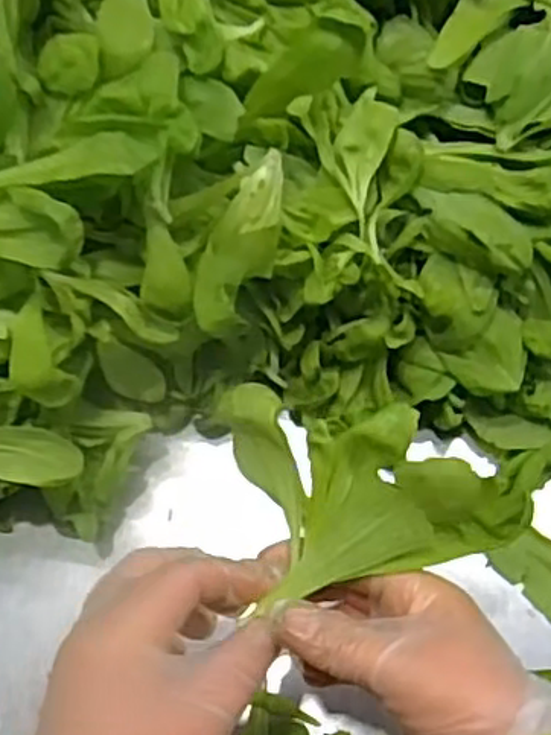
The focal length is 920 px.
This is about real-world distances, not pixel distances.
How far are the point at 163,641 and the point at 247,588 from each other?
41 millimetres

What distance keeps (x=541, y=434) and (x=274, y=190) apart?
0.20 metres

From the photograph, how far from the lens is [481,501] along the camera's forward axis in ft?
1.16

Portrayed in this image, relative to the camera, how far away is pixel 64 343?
45.2 centimetres

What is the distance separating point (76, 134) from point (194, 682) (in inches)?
9.95

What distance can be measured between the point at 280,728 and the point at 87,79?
335mm

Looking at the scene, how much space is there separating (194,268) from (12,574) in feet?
0.66

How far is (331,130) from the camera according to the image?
455mm

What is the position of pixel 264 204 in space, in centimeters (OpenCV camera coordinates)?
(-0.4, -7.3, 43.5)

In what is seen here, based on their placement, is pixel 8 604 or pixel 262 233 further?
pixel 8 604

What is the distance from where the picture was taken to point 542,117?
467 millimetres

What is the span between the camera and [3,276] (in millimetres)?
445

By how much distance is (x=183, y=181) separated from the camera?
471mm

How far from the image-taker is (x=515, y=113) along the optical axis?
469 mm

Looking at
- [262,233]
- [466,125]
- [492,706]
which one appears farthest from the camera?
[466,125]

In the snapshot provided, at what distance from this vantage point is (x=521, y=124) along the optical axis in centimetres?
47.0

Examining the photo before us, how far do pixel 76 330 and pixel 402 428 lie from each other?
18.6 cm

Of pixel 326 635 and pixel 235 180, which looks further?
pixel 235 180

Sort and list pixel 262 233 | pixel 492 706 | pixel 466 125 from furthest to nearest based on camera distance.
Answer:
pixel 466 125 > pixel 262 233 > pixel 492 706

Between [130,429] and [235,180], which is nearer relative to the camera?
[235,180]

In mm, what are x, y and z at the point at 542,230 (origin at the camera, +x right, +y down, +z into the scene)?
(140, -71, 482)

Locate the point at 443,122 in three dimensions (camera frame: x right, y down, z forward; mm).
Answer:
(87, -124, 486)

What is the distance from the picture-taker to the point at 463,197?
466 millimetres
